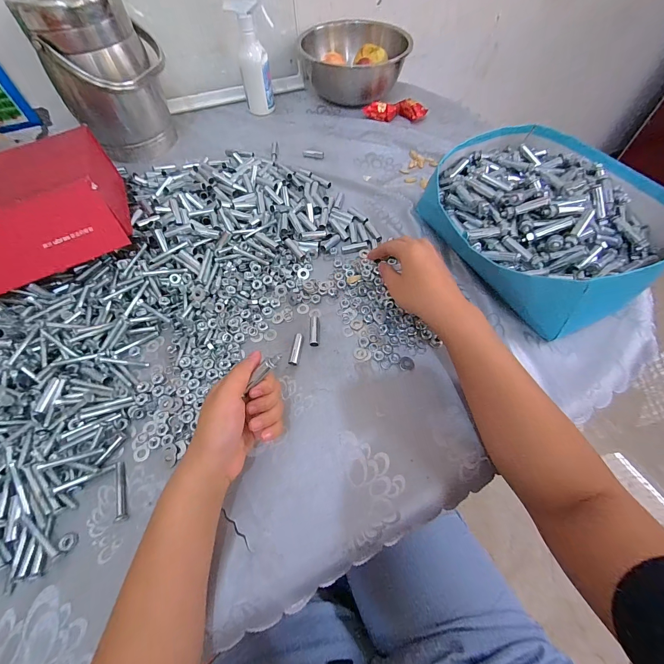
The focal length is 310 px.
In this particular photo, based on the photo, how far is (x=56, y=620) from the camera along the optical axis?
10.31 inches

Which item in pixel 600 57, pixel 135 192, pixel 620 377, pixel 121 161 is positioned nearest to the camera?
pixel 620 377

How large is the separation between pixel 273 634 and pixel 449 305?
1.491 feet

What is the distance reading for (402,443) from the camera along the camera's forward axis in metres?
0.331

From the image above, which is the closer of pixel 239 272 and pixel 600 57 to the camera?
pixel 239 272

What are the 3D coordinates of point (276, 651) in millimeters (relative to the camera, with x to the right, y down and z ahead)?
(-68, 390, 383)

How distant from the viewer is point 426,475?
0.313 metres

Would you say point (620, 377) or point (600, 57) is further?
point (600, 57)

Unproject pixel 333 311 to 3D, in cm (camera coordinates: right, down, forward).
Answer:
(0.1, -2.7, 41.5)

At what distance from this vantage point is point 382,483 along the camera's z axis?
0.310 m

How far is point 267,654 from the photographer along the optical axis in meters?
0.381

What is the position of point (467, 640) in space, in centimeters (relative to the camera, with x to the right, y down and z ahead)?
(15.7, 35.8, 36.5)

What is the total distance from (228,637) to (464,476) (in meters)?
0.251

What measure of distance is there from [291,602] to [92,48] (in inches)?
30.80

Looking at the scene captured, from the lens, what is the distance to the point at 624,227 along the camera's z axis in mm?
394

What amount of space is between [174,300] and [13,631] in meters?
0.331

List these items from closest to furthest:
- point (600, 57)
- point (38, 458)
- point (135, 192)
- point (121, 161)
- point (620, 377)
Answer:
1. point (38, 458)
2. point (620, 377)
3. point (135, 192)
4. point (121, 161)
5. point (600, 57)

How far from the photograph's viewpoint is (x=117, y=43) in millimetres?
502

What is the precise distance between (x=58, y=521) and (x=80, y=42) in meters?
0.651

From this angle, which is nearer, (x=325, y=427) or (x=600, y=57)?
(x=325, y=427)

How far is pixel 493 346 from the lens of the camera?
0.301 meters

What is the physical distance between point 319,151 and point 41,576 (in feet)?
2.219

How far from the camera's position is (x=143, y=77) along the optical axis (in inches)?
21.17
